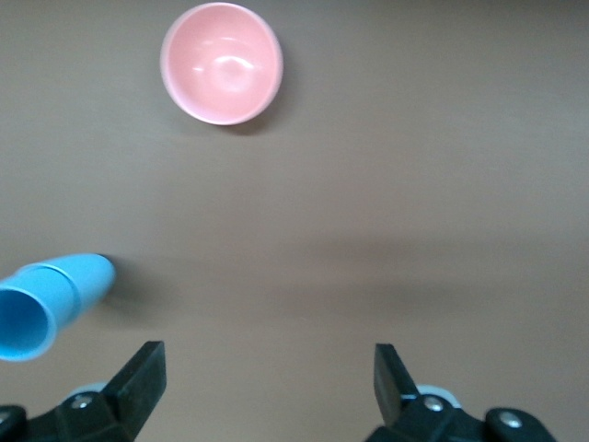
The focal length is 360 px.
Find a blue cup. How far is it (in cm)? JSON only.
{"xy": [50, 292], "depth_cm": 35.4}
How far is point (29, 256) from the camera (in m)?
0.494
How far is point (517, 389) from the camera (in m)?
0.532
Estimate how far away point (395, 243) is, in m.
0.497
